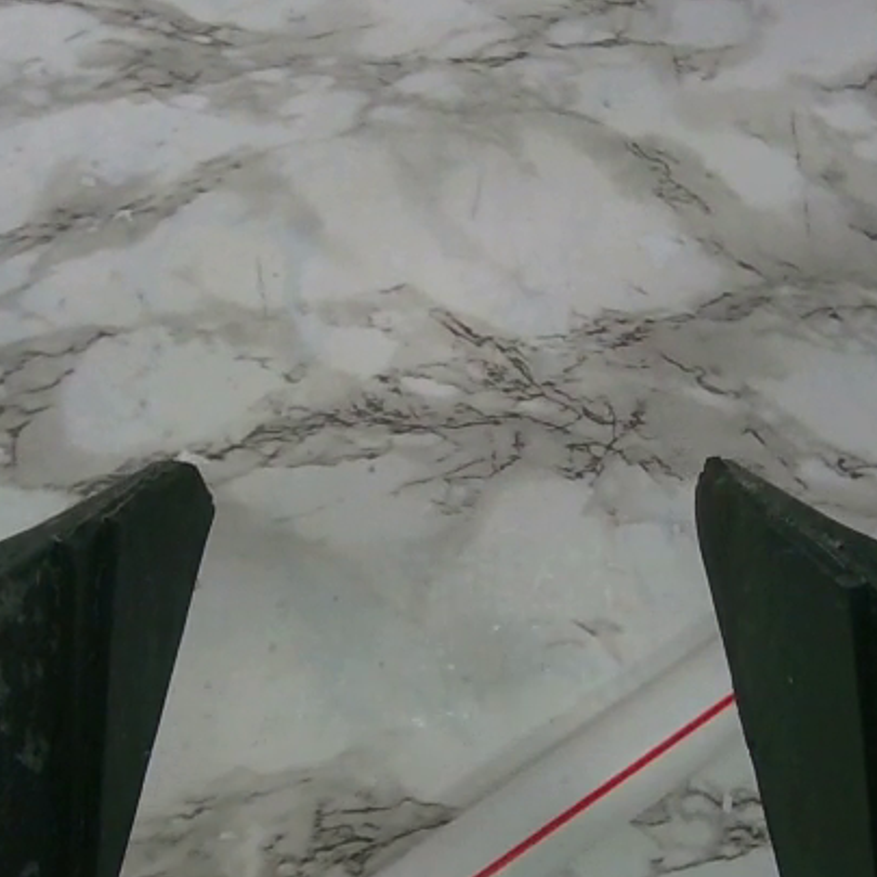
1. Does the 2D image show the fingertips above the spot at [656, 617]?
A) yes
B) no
A
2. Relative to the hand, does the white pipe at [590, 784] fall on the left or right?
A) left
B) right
B
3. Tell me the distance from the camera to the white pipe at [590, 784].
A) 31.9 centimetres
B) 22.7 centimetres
B
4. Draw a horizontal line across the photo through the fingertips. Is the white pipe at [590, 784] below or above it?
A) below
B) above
A
